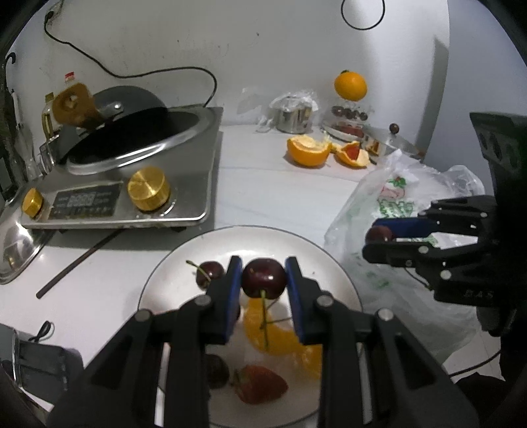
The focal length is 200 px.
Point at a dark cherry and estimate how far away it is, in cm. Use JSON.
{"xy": [263, 278], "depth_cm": 10.6}
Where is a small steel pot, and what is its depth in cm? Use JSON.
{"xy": [295, 114], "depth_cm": 49.5}
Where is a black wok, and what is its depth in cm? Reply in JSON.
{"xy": [134, 133], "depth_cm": 25.7}
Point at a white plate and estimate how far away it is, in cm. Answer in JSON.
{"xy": [316, 254], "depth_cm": 18.7}
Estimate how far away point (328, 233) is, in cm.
23.4
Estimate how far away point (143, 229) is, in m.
0.237
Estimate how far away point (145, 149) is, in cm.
22.0
